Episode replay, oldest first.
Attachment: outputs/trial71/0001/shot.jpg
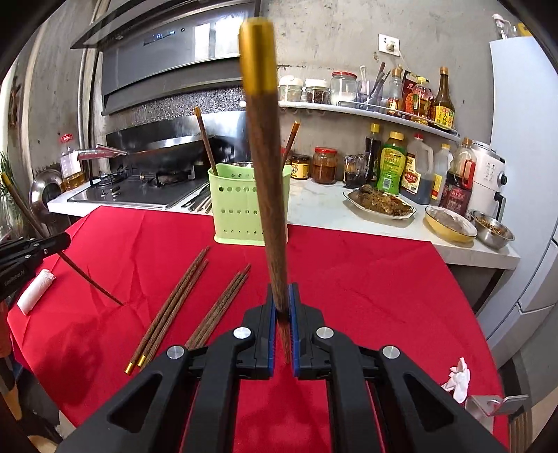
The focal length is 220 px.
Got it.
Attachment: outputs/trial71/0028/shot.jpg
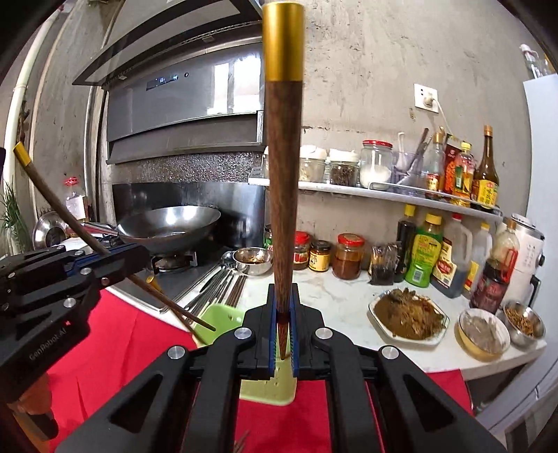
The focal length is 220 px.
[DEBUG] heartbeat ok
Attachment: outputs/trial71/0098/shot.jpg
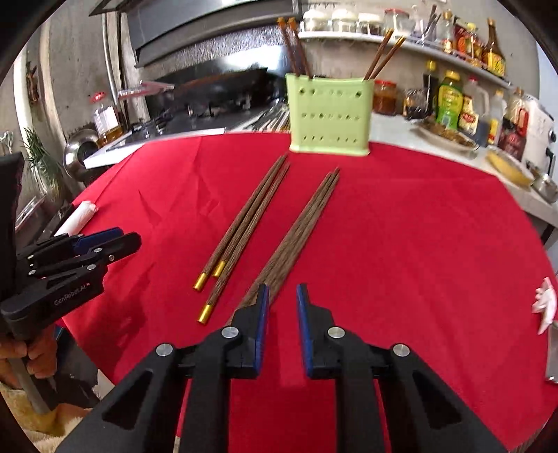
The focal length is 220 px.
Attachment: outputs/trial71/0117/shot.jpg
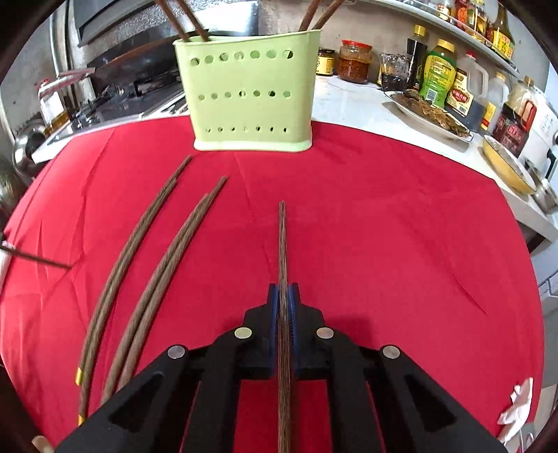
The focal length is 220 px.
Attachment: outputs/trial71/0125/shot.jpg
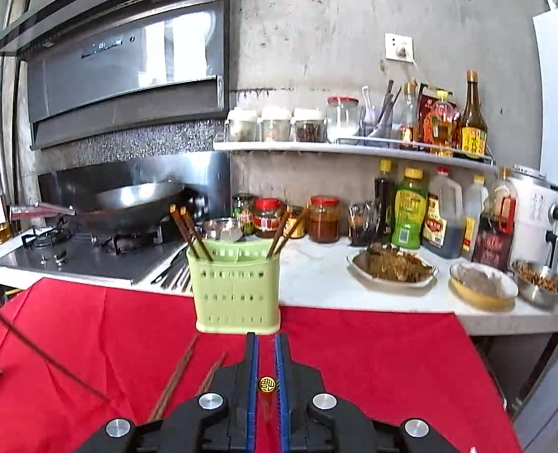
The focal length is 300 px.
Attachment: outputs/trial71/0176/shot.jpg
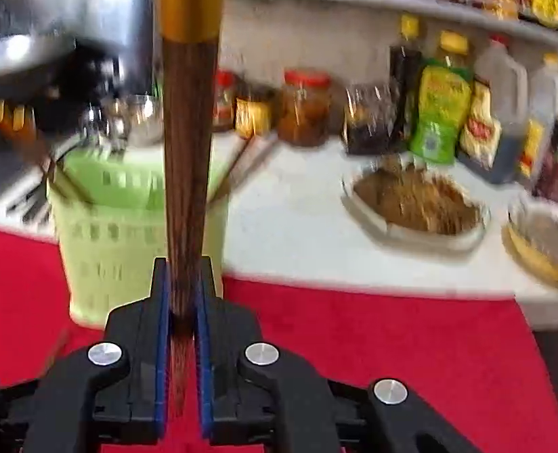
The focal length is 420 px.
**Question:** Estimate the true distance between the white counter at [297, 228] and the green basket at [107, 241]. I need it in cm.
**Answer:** 27.9

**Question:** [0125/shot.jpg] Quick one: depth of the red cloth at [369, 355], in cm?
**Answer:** 40.8

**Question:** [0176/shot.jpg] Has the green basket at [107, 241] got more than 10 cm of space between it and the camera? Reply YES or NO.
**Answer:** YES

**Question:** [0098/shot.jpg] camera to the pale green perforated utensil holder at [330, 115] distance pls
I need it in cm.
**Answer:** 29.6

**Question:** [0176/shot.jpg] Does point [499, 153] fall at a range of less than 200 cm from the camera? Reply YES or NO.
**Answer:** YES

